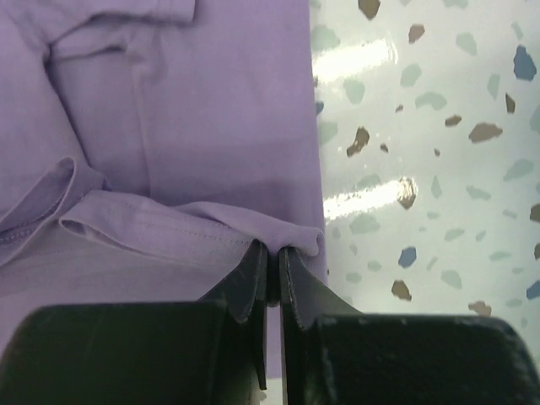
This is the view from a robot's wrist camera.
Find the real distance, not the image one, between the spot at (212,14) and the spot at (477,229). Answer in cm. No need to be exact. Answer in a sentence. Going straight from the spot at (212,14) to the spot at (477,229) covers 22 centimetres.
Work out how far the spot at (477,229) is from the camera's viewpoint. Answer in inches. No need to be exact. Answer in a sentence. Looking through the camera, the spot at (477,229) is about 9 inches away.
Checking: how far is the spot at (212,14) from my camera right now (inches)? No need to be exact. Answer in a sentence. The distance from the camera to the spot at (212,14) is 7 inches.
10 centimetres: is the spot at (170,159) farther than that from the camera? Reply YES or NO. YES.
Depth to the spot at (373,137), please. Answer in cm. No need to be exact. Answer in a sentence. The distance from the camera to the spot at (373,137) is 21 centimetres.
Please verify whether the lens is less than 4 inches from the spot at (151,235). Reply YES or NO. NO.
